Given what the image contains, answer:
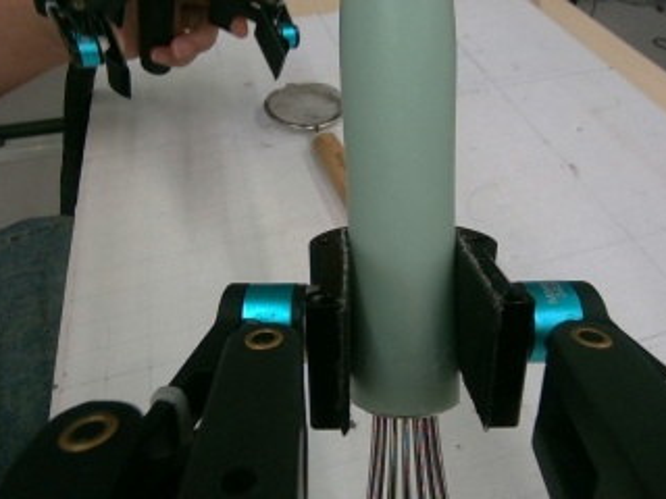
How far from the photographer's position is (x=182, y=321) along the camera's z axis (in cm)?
27.5

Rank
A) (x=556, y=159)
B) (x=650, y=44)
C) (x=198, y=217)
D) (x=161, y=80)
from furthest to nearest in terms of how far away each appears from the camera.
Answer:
1. (x=650, y=44)
2. (x=161, y=80)
3. (x=556, y=159)
4. (x=198, y=217)

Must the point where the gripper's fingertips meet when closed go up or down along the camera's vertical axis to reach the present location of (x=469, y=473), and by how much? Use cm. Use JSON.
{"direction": "down", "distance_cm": 10.2}

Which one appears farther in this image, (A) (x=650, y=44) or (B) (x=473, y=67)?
(A) (x=650, y=44)

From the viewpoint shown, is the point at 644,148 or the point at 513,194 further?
the point at 644,148

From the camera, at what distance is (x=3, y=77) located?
365mm

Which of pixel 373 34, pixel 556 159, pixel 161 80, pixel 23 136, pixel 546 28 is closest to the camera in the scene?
pixel 373 34

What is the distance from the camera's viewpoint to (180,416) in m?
0.06

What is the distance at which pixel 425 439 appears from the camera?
3.42 inches

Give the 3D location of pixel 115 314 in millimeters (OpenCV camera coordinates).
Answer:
(-132, 40, 280)

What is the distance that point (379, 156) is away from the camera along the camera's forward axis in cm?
8.7

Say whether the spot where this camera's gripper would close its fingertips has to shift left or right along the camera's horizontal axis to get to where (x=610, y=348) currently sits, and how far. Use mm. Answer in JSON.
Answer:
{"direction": "right", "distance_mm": 26}

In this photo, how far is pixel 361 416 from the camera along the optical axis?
23.7cm

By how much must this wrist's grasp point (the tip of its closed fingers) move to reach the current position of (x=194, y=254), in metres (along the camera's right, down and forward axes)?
(-0.106, -0.003, 0.197)

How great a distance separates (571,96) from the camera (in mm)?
418

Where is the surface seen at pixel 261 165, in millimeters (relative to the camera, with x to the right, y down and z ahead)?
(-57, -68, 365)

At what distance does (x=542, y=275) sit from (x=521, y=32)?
1.136ft

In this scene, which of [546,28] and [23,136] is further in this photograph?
[23,136]

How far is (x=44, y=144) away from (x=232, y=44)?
1254 mm

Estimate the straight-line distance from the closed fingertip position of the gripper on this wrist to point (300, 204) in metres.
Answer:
0.23

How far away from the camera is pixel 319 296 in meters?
0.08

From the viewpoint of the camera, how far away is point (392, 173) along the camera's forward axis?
0.285ft

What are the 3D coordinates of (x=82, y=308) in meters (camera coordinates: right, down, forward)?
(-0.154, 0.036, 0.283)

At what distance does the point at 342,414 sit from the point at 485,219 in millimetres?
271

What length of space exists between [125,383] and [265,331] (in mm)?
218

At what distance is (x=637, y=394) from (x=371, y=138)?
0.06 m

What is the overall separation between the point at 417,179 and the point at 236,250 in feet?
0.78
